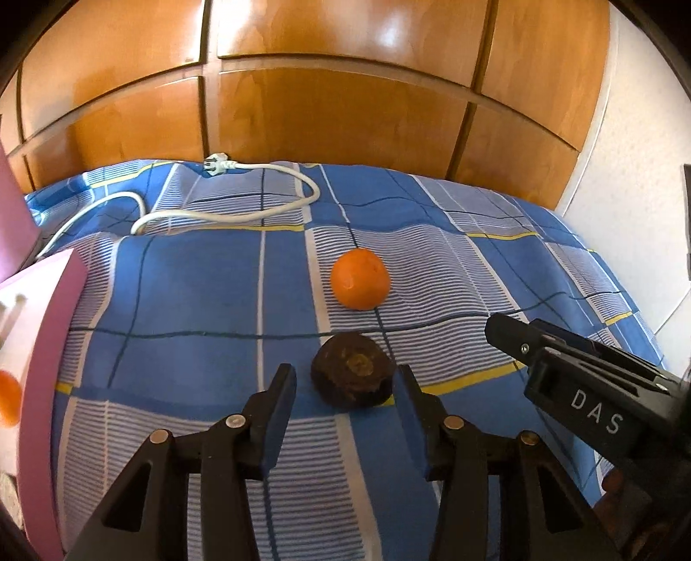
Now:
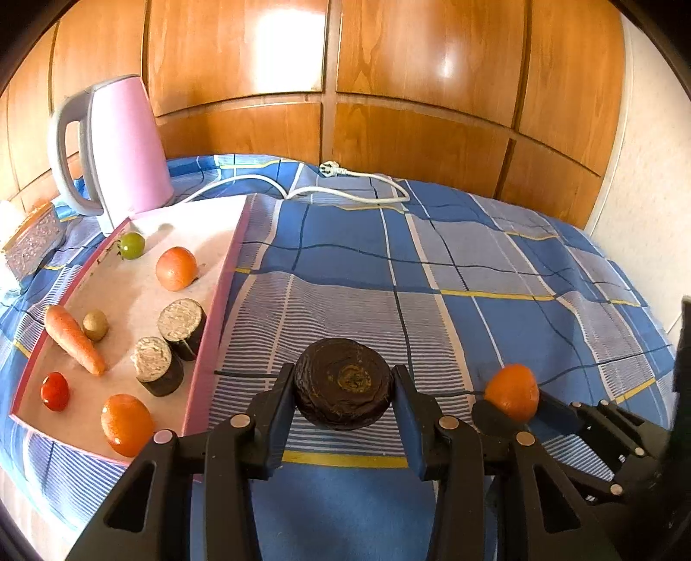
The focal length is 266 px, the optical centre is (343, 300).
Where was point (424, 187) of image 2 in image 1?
[347, 173]
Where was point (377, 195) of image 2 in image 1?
[263, 204]
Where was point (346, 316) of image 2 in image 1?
hidden
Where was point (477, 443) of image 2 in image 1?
on the gripper
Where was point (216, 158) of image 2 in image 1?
[85, 176]
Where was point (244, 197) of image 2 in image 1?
[69, 255]
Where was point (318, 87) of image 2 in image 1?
[196, 57]
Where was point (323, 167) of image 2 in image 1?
[207, 163]
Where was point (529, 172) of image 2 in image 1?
[493, 145]
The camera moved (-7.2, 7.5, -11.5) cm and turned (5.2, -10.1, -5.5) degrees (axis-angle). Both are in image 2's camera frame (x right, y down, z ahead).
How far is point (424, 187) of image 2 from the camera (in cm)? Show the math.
Match in image 1: (347, 173)
Lens distortion: too large to triangulate
Depth by eye: about 43.0 cm
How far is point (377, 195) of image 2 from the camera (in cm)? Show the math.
Match in image 1: (263, 204)
Lens distortion: too large to triangulate
Depth by eye: about 35.9 cm
